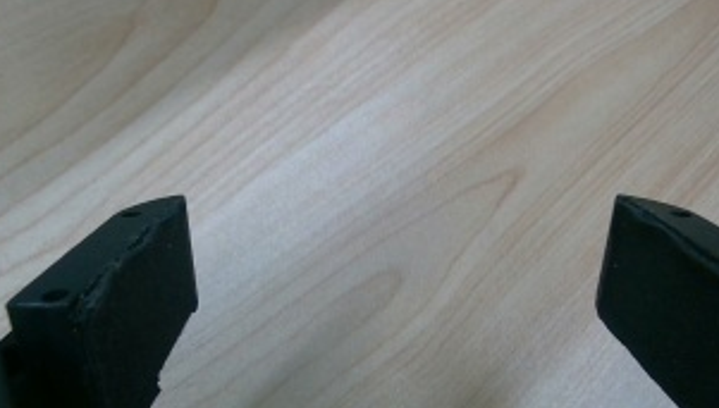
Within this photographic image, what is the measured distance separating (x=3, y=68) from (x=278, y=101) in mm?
88

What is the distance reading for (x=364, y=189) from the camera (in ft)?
0.498

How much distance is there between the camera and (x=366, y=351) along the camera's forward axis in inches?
5.06

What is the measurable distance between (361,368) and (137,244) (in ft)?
0.217

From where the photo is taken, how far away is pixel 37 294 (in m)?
0.068

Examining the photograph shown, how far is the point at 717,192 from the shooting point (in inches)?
6.21

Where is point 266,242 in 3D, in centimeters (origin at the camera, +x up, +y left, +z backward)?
(-1.1, 2.5, -14.2)

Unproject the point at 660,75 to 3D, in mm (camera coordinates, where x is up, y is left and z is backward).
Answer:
(44, -104, -181)

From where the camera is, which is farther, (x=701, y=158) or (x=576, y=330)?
(x=701, y=158)

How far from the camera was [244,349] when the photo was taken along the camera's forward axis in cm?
12.7

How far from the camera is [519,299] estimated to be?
13.7 centimetres

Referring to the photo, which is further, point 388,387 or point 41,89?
point 41,89

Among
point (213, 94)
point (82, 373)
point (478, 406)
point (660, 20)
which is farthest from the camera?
point (660, 20)

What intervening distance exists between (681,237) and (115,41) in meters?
0.173

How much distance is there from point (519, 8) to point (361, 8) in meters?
0.058

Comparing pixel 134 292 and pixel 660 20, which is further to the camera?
pixel 660 20

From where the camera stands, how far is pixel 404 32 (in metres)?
0.185

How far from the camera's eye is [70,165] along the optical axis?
0.495 feet

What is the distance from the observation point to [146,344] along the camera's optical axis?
0.269ft

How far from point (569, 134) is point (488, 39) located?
0.046 m

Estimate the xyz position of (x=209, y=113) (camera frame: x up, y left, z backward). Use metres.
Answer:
(0.028, 0.047, -0.163)

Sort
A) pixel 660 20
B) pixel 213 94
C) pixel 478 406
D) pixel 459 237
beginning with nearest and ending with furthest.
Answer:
pixel 478 406, pixel 459 237, pixel 213 94, pixel 660 20

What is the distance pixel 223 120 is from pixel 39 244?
6.2cm
